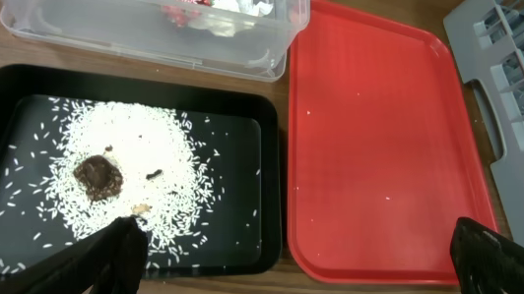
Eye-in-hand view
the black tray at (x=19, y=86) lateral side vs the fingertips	left
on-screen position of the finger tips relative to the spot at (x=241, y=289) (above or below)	above
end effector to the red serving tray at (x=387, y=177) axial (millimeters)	273
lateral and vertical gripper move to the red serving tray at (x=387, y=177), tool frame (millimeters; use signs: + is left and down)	[-116, 179]
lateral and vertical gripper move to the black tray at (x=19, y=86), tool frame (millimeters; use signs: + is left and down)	[267, 31]
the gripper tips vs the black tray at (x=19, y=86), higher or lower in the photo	lower
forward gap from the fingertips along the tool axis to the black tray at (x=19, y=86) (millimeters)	214
